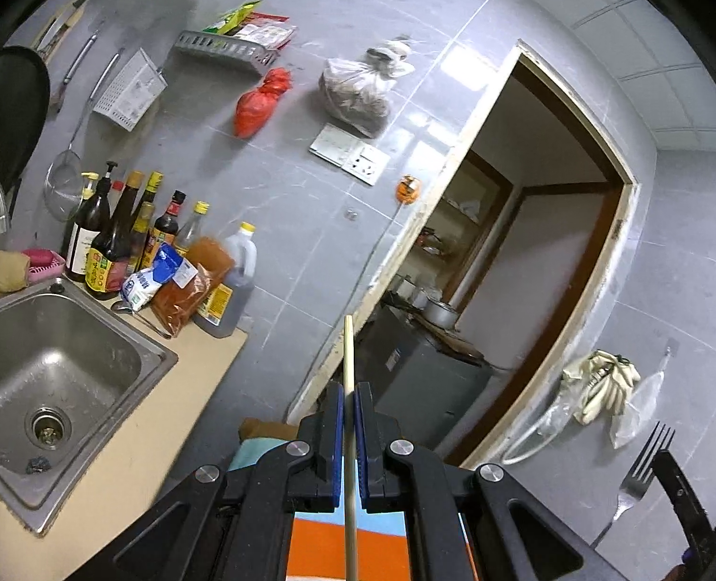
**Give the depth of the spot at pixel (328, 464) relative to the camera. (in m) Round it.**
0.07 m

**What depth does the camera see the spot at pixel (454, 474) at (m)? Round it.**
0.07 m

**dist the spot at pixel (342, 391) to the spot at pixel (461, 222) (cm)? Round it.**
216 cm

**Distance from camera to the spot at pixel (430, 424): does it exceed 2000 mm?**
no

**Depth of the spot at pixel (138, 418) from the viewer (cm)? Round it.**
28 cm

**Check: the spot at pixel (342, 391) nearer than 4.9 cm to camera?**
no

